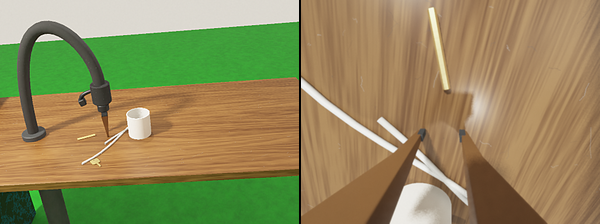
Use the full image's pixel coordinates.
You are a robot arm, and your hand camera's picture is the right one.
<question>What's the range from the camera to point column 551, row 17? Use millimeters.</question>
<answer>111</answer>
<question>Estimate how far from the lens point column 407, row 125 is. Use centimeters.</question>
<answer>14.4</answer>
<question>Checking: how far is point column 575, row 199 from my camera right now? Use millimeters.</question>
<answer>178</answer>
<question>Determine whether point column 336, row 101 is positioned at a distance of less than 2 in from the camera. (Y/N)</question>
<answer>N</answer>
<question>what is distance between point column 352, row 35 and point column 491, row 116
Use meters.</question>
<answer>0.155</answer>
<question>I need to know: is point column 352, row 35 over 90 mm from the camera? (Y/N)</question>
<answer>Y</answer>
